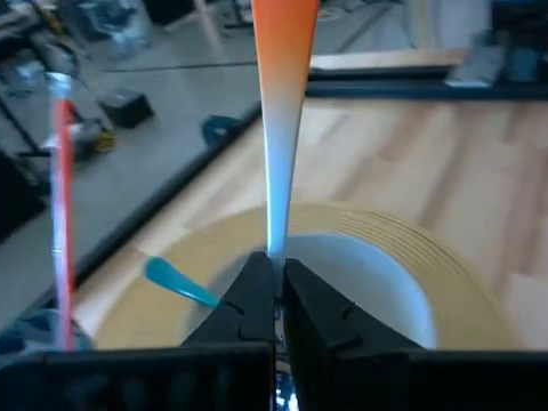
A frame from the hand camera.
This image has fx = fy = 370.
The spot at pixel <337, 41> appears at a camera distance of 3.25 meters.
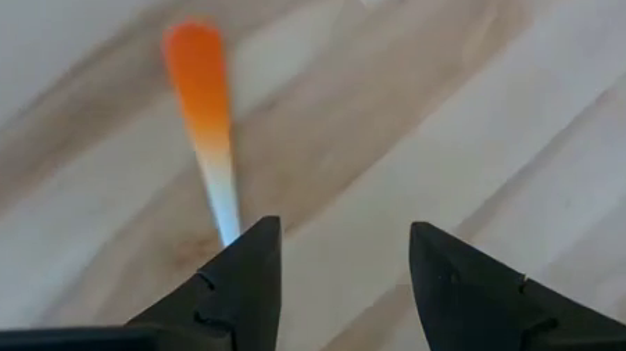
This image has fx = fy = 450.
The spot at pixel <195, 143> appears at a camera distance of 0.14 meters.
